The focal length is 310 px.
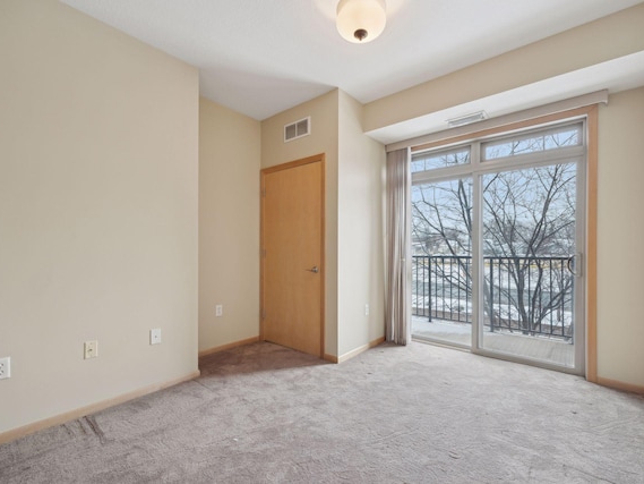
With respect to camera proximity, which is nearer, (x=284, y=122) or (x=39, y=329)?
(x=39, y=329)

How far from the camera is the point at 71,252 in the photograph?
208 centimetres

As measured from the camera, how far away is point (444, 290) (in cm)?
384

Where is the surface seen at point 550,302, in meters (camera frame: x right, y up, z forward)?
(2.17, -0.57, 2.93)

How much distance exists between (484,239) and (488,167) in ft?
2.44

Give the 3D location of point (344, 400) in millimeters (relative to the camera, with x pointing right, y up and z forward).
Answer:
(170, -1167, 2316)

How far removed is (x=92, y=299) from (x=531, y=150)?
3.86 m

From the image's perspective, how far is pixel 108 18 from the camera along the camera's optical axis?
86.5 inches

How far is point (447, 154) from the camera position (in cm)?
350

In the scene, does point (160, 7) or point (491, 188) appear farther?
point (491, 188)

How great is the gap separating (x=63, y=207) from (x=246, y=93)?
76.8 inches

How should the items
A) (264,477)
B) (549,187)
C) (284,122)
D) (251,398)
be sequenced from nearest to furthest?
(264,477), (251,398), (549,187), (284,122)

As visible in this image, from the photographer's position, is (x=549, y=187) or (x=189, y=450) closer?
(x=189, y=450)

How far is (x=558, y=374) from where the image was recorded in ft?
8.86

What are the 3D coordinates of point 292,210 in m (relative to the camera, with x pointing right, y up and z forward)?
(-0.32, 0.36, 3.52)

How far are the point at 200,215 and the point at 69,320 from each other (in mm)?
1512

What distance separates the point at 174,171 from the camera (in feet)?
8.58

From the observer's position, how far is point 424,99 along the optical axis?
296cm

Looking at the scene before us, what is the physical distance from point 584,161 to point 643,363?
1665mm

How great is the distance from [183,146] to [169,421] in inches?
81.1

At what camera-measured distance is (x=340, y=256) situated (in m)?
3.14

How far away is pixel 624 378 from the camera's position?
2.41 meters

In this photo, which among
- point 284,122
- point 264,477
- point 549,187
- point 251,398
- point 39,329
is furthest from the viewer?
point 284,122
